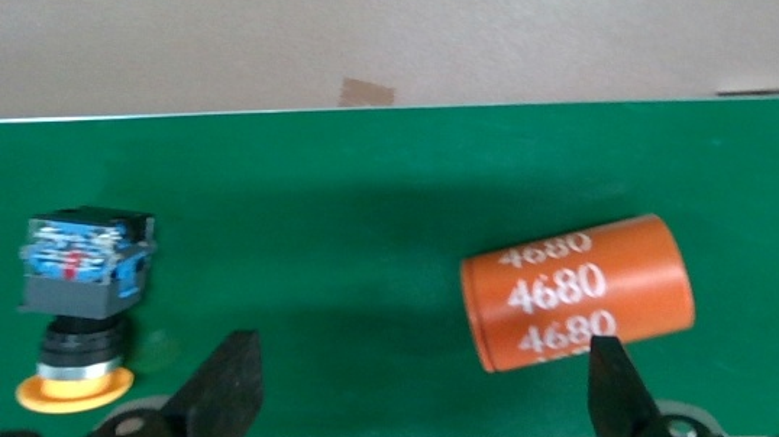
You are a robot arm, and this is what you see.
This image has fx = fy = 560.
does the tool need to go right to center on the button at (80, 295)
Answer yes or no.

No

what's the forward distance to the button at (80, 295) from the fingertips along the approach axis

Approx. 5.9 centimeters

